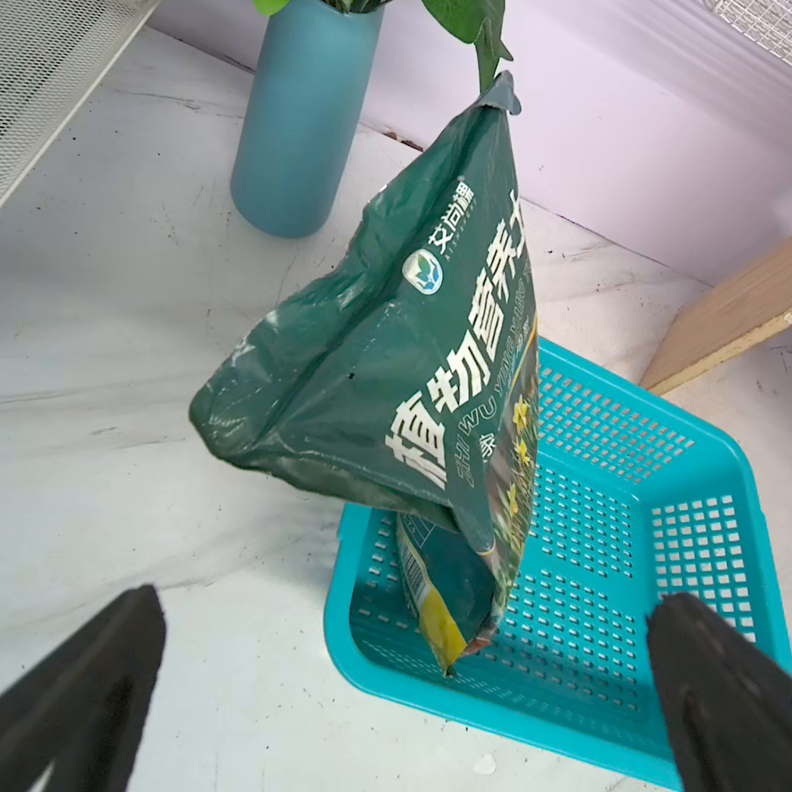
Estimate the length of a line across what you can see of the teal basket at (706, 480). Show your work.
Physical size ~ 25.1 cm
Edges: (520, 741), (637, 387)
Size in pixels = sqrt((637 - 520)**2 + (741 - 387)**2) = 373 px
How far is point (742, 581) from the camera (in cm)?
40.9
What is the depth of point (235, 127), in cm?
54.1
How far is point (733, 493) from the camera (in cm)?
44.3
